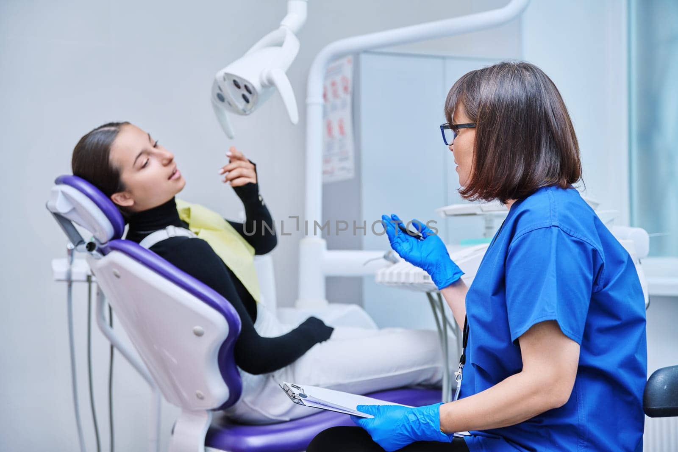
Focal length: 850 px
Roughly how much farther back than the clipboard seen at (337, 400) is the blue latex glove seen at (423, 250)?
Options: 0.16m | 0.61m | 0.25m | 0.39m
0.25m
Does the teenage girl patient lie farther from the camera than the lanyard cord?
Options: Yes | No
Yes
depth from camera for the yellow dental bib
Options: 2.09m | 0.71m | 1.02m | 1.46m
2.09m
